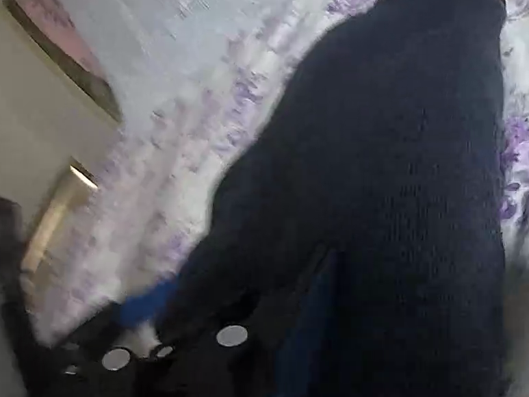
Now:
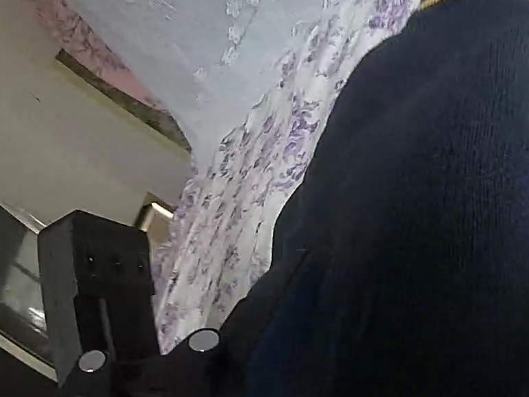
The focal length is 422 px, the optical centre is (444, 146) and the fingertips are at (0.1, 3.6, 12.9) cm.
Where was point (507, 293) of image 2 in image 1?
[465, 261]
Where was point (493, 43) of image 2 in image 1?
[455, 33]
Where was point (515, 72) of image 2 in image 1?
[475, 60]
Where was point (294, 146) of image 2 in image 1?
[237, 114]
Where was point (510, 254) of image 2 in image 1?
[468, 226]
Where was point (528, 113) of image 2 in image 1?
[486, 93]
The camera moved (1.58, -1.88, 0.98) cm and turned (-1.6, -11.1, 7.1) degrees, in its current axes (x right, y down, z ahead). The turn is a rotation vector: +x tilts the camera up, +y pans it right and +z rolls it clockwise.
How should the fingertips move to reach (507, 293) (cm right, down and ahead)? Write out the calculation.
In image 1: (465, 261)
Lens distortion: too large to triangulate
Estimated depth ≈ 11.6 cm
Right of the camera ≈ 1.8 cm
Down from the camera ≈ 4.3 cm
From the fingertips = (right, down, depth) − fingertips = (1.8, 4.3, 11.6) − (0.1, 3.6, 12.9) = (1.7, 0.7, -1.3) cm
Between the fingers? yes
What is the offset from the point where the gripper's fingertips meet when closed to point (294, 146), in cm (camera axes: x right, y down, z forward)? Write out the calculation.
In image 1: (237, 114)
Lens distortion: too large to triangulate
Estimated depth ≈ 35.9 cm
Right of the camera ≈ -13.3 cm
Down from the camera ≈ 0.1 cm
From the fingertips = (right, down, depth) − fingertips = (-13.3, 0.1, 35.9) − (0.1, 3.6, 12.9) = (-13.4, -3.5, 23.0) cm
Between the fingers? no
